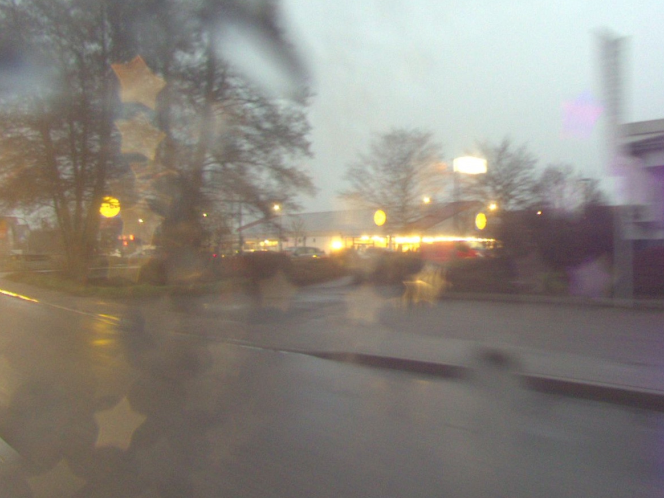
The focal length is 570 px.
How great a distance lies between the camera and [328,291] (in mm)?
20495

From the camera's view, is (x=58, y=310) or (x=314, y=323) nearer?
(x=314, y=323)

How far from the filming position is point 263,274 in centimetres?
2076

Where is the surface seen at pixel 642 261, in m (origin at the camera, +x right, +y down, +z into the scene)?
(7.16, 0.29, 12.42)

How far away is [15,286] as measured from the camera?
91.4ft

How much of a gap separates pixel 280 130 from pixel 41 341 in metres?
14.3

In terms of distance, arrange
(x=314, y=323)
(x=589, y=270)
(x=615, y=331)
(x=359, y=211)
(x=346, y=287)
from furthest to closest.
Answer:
(x=359, y=211) → (x=346, y=287) → (x=589, y=270) → (x=314, y=323) → (x=615, y=331)

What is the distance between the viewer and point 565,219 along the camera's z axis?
1443cm

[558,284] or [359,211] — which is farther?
[359,211]

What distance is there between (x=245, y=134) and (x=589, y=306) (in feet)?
48.4

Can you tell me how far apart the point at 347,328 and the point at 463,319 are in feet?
8.42

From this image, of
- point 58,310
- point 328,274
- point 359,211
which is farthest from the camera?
point 359,211

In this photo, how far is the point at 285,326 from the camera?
11829mm

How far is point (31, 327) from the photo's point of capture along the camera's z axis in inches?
499

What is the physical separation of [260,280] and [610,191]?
12032 millimetres

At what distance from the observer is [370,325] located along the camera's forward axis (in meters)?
11.6

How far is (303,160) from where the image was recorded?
28.4 meters

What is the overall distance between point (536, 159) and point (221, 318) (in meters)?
23.9

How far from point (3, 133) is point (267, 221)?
1641cm

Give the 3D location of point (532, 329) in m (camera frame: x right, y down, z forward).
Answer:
(3.72, 1.46, 10.19)

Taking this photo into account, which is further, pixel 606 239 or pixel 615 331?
pixel 606 239

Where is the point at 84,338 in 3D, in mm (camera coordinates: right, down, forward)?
(-4542, 1604, 11216)

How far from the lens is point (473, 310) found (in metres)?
13.6
